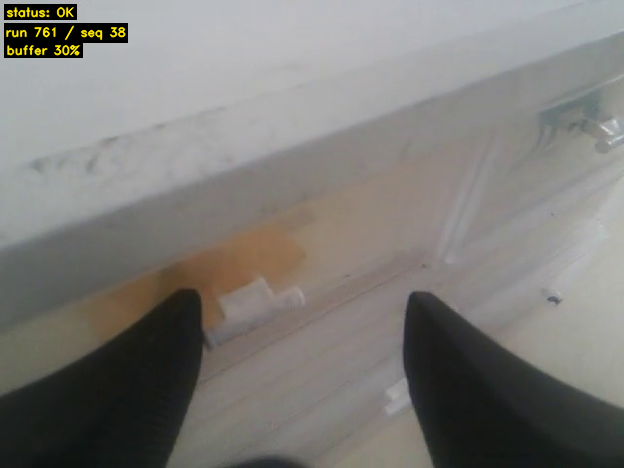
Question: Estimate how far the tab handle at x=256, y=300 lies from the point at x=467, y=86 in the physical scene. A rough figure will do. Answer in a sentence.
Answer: The point at x=467, y=86 and the tab handle at x=256, y=300 sit about 78 mm from each other.

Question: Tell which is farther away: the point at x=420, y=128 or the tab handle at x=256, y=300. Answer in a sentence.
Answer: Between the point at x=420, y=128 and the tab handle at x=256, y=300, the greater distance from the camera belongs to the tab handle at x=256, y=300.

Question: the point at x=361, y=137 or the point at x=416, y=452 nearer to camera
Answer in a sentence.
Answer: Of the point at x=361, y=137 and the point at x=416, y=452, the shallower in depth is the point at x=361, y=137.

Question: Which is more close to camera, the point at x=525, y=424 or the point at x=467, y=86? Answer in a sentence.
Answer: Depth-wise, of the point at x=525, y=424 and the point at x=467, y=86, the nearer is the point at x=525, y=424.

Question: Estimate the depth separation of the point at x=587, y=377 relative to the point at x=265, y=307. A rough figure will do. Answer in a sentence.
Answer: From the camera, the point at x=587, y=377 is more distant than the point at x=265, y=307 by 176 mm.

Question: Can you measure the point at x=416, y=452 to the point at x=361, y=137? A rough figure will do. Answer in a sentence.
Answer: The distance separating the point at x=416, y=452 and the point at x=361, y=137 is roughly 238 mm.

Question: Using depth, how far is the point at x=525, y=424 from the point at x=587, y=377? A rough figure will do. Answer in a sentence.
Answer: The distance separating the point at x=525, y=424 and the point at x=587, y=377 is roughly 297 mm.

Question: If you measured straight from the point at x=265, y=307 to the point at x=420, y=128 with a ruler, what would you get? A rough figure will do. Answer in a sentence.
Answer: Measured in 3D, the distance from the point at x=265, y=307 to the point at x=420, y=128 is 64 mm.

